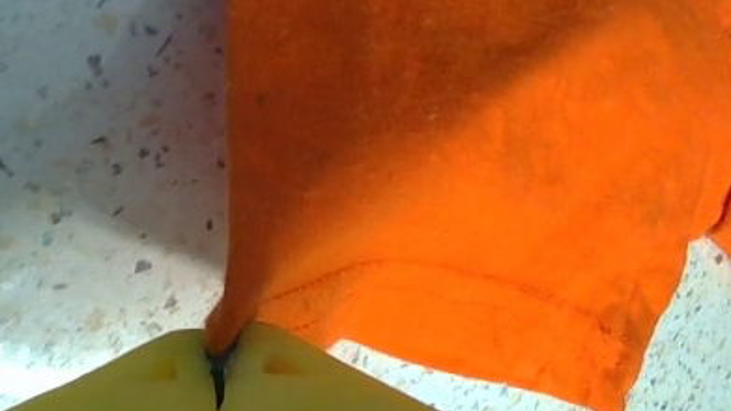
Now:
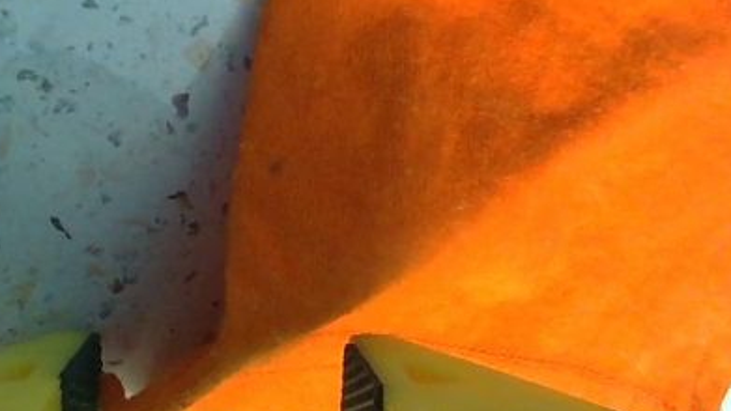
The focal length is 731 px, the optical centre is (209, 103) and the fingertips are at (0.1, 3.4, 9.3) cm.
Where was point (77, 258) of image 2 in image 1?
[19, 193]
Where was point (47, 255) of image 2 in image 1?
out of view
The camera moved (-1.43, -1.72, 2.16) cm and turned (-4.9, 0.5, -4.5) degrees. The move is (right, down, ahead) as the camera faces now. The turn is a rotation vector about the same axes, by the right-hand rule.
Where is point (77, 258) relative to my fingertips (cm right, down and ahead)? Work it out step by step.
Match in image 1: (19, 193)
Lens distortion: small
Corrected for the turn = (19, 193) rotated by (4.9, -0.5, 4.5) degrees = (9, 115)
Disparity in y = 115 - 258 = -143 px
Pixels from centre = 115 - 103 = 12 px
Depth = (focal length * move down - pixels from centre * move ahead) / disparity = (731 * (-1.72) - 12 * 2.16) / (-143) = (-1257.32 - 25.92) / (-143) = -1283.24 / (-143) = 9.0 cm
Right of the camera = (x - centre x) * depth / focal length = (77 - 209) * 9.0 / 731 = -1.6 cm
Down from the camera = (y - centre y) * depth / focal length = (258 - 103) * 9.0 / 731 = 1.9 cm
From the fingertips = (right, down, depth) - fingertips = (-1.6, 1.9, 9.0) - (0.1, 3.4, 9.3) = (-1.7, -1.5, -0.3) cm
If I closed now, would that point be between the fingertips? maybe
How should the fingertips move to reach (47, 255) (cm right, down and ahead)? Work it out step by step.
Match in image 1: out of view, so can't triangulate
Depth ≈ 8.8 cm
Right of the camera = (x - centre x) * depth / focal length = (47 - 209) * 8.8 / 731 = -2.0 cm
Down from the camera = (y - centre y) * depth / focal length = (255 - 103) * 8.8 / 731 = 1.8 cm
From the fingertips = (right, down, depth) - fingertips = (-2.0, 1.8, 8.8) - (0.1, 3.4, 9.3) = (-2.1, -1.6, -0.5) cm
If I closed now, would that point be between the fingertips? maybe
